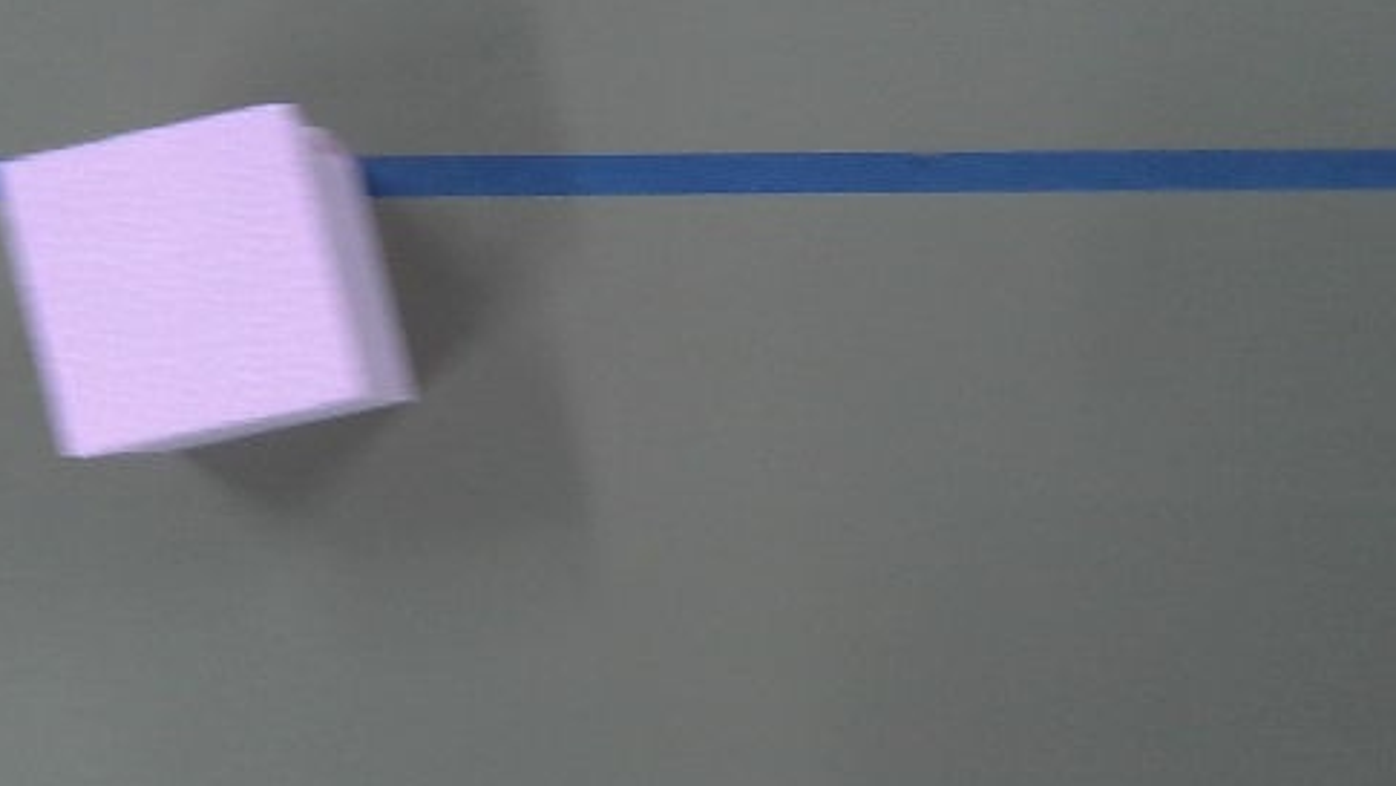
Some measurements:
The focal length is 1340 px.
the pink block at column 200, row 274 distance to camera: 25.9 cm
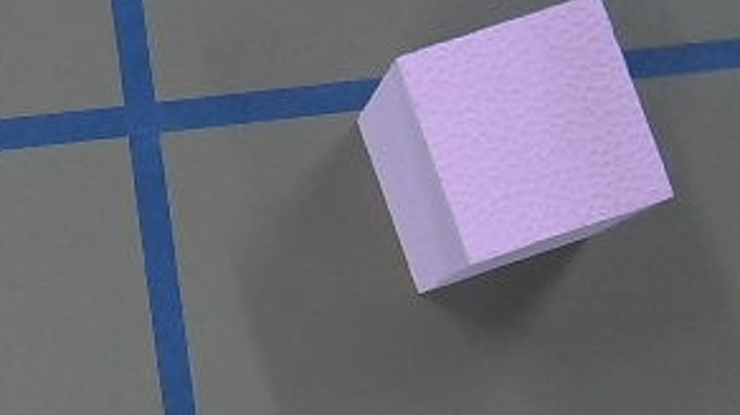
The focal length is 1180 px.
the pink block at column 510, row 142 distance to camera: 31.3 cm
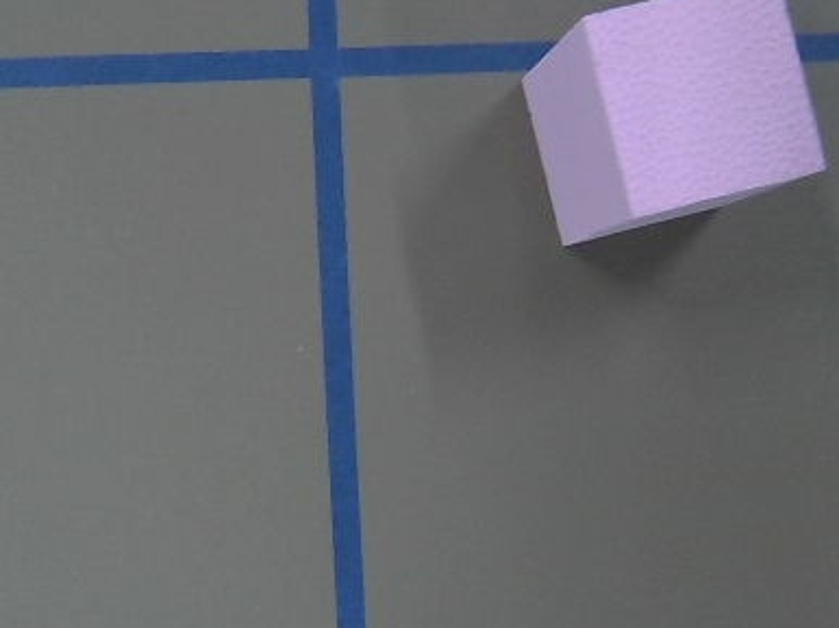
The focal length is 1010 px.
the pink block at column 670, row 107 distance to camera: 28.7 cm
